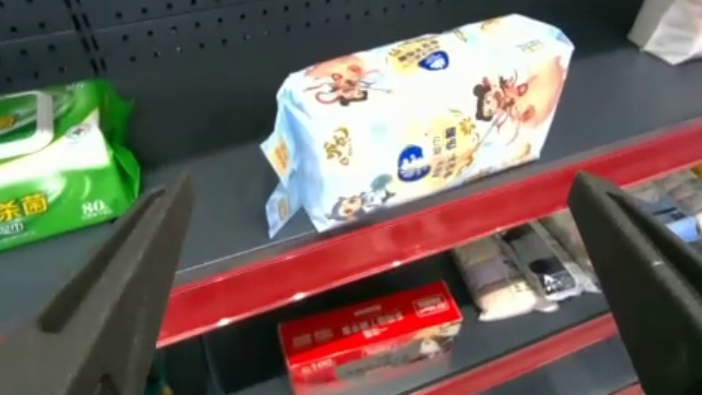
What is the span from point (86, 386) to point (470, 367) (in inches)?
28.68

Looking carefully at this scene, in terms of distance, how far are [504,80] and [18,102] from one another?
359mm

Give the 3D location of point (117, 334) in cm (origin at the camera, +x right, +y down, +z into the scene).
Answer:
(-4.0, 2.3, 8.2)

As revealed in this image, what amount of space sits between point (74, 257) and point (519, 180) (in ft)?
1.15

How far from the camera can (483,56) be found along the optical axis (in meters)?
0.35

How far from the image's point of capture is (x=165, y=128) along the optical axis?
0.47 m

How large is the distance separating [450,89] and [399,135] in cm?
4.7

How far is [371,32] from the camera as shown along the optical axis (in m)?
0.59

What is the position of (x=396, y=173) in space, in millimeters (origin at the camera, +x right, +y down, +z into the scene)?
(31, -16, 351)

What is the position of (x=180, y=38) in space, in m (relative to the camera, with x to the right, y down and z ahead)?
(-0.187, -0.173, 0.538)

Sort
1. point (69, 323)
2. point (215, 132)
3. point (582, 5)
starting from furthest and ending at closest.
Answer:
1. point (582, 5)
2. point (215, 132)
3. point (69, 323)

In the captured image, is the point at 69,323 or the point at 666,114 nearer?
the point at 69,323

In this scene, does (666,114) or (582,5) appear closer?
(666,114)

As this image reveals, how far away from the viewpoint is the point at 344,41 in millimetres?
577

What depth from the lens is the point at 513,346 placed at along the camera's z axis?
754mm

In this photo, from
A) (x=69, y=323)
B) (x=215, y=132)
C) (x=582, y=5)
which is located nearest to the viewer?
(x=69, y=323)

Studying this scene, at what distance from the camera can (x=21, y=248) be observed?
0.36 metres

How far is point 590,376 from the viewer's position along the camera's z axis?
3.667ft

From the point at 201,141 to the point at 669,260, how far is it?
1.350 ft

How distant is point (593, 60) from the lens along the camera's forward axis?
1.803ft

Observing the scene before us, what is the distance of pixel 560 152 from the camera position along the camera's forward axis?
0.43 m

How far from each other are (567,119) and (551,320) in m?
0.43

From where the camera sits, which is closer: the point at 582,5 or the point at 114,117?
the point at 114,117
